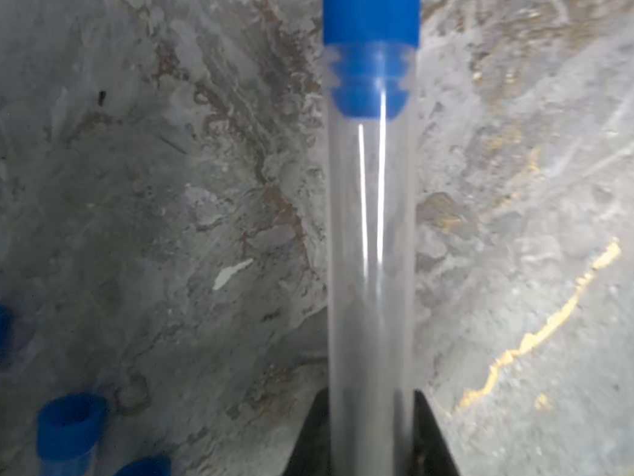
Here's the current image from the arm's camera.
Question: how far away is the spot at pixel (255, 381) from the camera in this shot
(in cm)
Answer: 13.5 centimeters from the camera.

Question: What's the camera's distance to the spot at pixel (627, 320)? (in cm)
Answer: 10.7 centimeters.

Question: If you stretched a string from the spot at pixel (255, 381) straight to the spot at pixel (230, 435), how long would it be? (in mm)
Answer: Best guess: 19 millimeters.

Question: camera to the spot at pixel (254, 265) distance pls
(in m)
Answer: It's roughly 0.128 meters from the lens.

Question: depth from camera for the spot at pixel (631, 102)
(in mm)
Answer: 95 millimeters, roughly.

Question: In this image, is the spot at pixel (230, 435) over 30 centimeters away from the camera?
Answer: No

